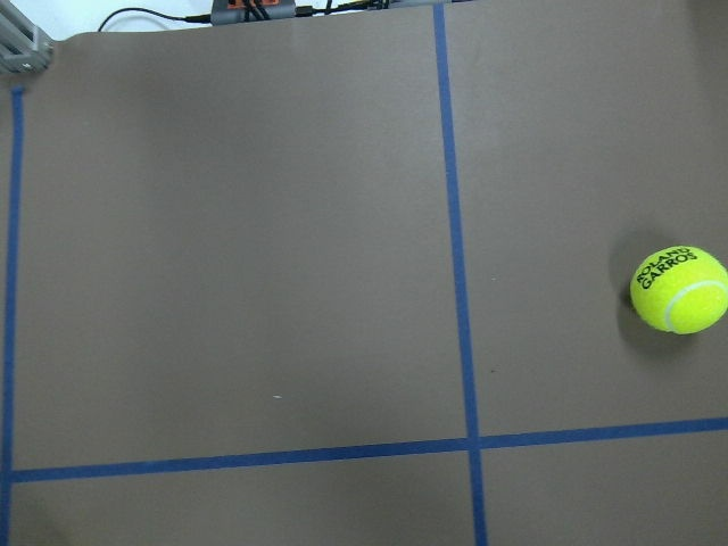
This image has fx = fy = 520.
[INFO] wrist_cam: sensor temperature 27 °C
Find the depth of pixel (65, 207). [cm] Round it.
approximately 48 cm
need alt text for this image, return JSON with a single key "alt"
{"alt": "Yellow-green Roland Garros tennis ball on a grey-brown surface with blue lines"}
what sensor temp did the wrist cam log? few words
27 °C
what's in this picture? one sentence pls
A bright yellow-green tennis ball sits on a plain grey-brown surface marked with blue lines, with some black cables at the top edge.
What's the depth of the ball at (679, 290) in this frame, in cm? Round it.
approximately 39 cm
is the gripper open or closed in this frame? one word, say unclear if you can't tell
Unclear
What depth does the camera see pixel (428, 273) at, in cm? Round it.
approximately 46 cm
